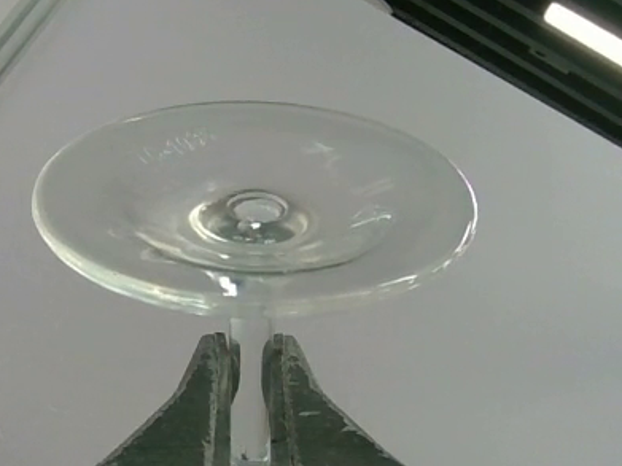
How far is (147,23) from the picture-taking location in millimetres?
814

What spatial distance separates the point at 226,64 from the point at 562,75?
2.179 meters

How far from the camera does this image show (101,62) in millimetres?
804

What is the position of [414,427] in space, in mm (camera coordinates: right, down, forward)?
(106, 202, 711)

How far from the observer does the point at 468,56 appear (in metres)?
2.836

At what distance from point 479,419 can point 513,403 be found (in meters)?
0.038

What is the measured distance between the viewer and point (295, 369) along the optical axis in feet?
0.390

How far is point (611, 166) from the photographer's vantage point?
30.20 inches

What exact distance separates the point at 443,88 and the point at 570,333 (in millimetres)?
301

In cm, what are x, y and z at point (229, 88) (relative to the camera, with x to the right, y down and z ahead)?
(-9.5, -16.6, 79.6)

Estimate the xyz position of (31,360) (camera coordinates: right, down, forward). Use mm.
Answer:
(-308, 140, 731)

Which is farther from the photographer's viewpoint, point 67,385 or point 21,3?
point 21,3

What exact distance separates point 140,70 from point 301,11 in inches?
7.86

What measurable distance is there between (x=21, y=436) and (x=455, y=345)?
0.475 meters

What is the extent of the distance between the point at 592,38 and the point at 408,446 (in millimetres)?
2119

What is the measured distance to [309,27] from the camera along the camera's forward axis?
31.90 inches

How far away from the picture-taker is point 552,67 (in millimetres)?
2673

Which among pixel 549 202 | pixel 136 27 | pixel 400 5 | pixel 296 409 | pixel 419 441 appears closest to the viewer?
pixel 296 409

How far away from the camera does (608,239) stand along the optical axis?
75.0 centimetres

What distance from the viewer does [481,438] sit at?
0.707 m

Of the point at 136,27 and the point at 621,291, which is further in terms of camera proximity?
the point at 136,27

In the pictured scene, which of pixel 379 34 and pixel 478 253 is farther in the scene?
pixel 379 34

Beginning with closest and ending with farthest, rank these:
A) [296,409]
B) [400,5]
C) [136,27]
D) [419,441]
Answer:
[296,409]
[419,441]
[136,27]
[400,5]
